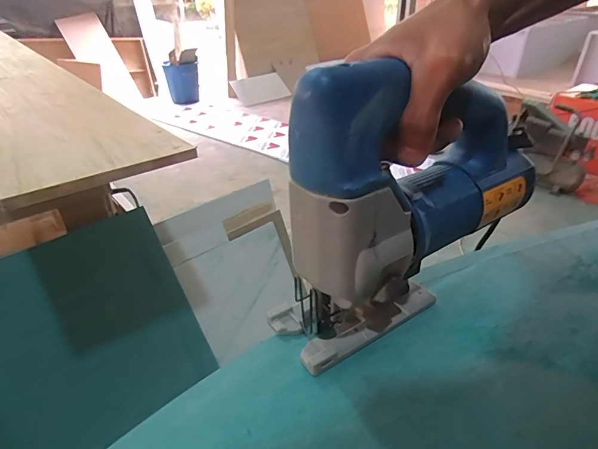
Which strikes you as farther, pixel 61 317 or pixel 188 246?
pixel 188 246

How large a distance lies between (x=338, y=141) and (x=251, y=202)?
1041 mm

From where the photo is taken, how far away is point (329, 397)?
0.268 metres

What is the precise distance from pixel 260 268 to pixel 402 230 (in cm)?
96.7

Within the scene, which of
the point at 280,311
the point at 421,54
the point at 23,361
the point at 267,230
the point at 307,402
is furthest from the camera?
the point at 267,230

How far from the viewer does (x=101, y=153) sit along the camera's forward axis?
615 mm

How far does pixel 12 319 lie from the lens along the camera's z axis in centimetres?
81.4

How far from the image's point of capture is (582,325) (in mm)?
318

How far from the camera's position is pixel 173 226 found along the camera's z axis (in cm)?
108.9

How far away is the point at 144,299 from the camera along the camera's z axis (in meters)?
0.984

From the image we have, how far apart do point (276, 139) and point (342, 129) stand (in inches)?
107.03

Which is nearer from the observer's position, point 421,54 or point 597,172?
point 421,54

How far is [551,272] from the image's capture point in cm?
38.0

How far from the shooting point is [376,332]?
1.025 ft

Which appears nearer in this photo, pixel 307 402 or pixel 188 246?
pixel 307 402

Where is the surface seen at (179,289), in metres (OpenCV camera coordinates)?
(-0.319, 0.175, 1.048)

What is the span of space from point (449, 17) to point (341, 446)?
0.893 feet

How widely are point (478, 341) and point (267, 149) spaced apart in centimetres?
253.9

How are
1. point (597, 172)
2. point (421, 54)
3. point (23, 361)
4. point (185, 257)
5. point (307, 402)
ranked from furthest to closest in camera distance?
1. point (597, 172)
2. point (185, 257)
3. point (23, 361)
4. point (307, 402)
5. point (421, 54)

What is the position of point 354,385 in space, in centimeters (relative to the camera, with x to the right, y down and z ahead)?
(3.9, 11.3, 27.5)

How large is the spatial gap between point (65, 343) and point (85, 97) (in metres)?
0.548

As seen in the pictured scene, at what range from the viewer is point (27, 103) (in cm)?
84.2

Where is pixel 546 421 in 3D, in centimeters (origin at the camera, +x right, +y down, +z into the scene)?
(15.8, 12.6, 25.0)
